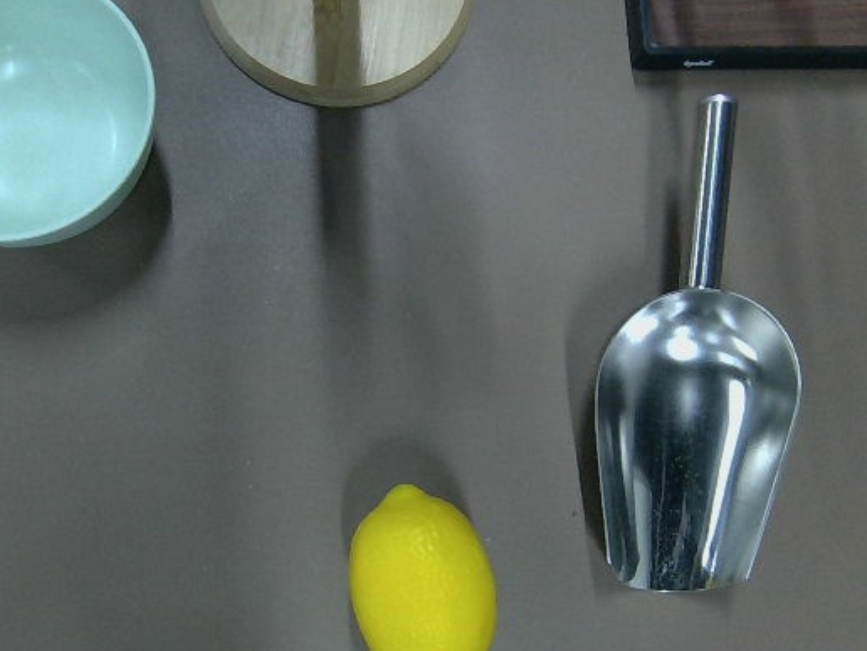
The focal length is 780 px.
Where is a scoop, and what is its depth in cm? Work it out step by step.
Location: (696, 426)
Opposite edges: (622, 326), (800, 374)
Span in pixels = √((800 - 622)² + (374 - 326)²) = 184 px
Actual span ≈ 8.8 cm
Distance from the camera = focal length · actual span / span in pixels = 780 · 8.8 / 184 = 37.3 cm
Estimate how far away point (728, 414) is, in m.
0.371
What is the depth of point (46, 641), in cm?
36.9
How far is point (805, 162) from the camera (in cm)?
42.7
